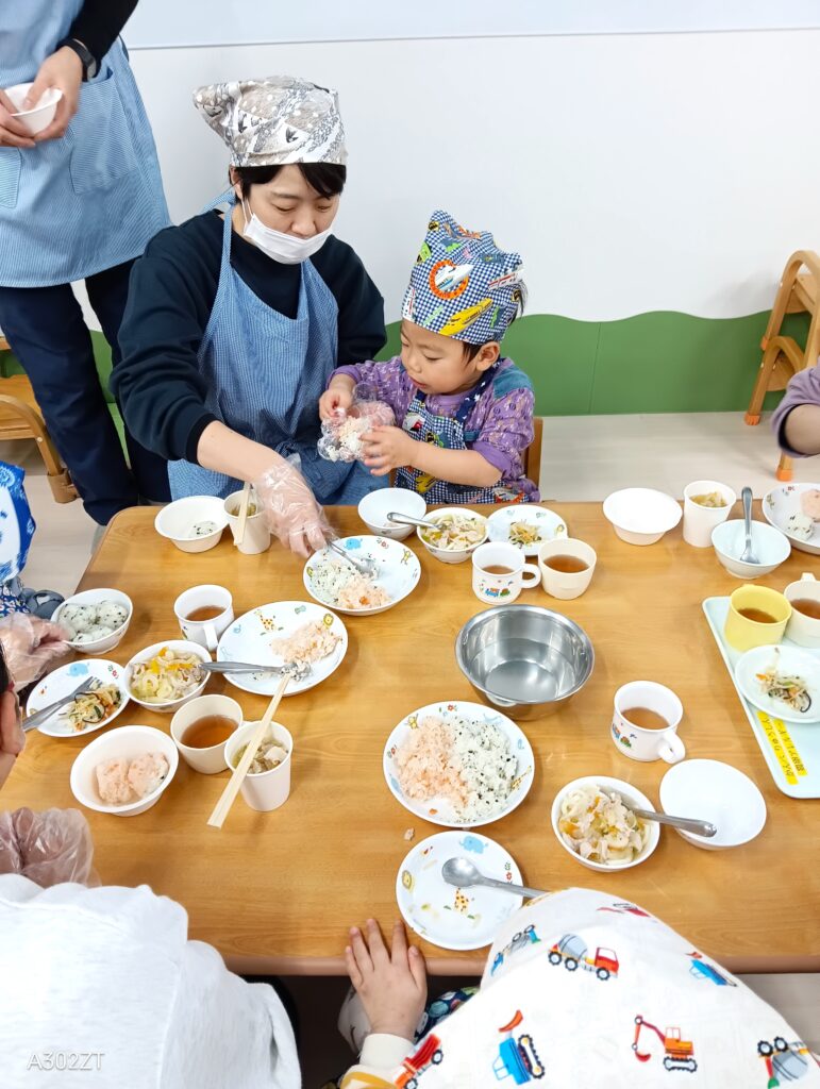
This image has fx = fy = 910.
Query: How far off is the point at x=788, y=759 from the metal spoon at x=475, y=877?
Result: 39.7 centimeters
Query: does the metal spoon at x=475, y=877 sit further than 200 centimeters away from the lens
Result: no
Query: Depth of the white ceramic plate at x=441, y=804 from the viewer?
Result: 102.9 centimeters
